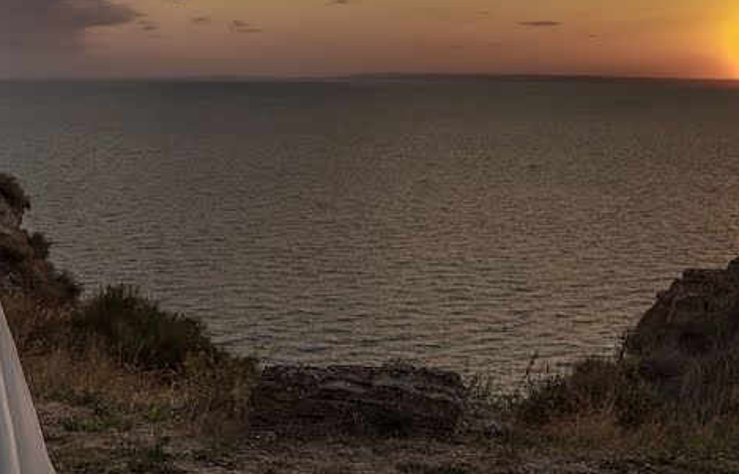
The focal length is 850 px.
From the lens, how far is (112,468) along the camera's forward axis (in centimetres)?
560

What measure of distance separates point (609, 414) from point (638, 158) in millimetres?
68186

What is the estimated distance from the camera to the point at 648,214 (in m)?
40.5

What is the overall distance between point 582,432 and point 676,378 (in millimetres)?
4059

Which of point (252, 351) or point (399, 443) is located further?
point (252, 351)

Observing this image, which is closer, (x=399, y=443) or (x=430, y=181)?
(x=399, y=443)

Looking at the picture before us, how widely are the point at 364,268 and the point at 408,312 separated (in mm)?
5786

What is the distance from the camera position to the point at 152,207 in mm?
41705

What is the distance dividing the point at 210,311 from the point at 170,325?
25.8 ft

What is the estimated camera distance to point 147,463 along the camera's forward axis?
570cm

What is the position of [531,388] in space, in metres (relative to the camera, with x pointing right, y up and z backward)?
(1.88, -1.75, -9.83)

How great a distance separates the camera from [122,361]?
11.5 m

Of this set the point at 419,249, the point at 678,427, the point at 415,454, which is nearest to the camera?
the point at 415,454

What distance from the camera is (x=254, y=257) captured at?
29.8 meters

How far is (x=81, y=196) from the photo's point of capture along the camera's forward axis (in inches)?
1757

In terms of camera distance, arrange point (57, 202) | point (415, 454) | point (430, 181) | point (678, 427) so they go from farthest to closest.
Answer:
1. point (430, 181)
2. point (57, 202)
3. point (678, 427)
4. point (415, 454)

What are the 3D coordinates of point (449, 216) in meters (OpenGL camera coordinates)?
(3.80, 0.97, -40.06)

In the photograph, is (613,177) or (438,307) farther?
(613,177)

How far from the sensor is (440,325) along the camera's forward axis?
21500 mm

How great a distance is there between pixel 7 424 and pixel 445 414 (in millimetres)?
4451

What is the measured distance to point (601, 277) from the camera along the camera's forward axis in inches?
1063

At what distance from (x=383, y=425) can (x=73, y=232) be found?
28647mm

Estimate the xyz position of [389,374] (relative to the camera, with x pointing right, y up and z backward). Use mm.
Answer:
(187, -1247, -7726)
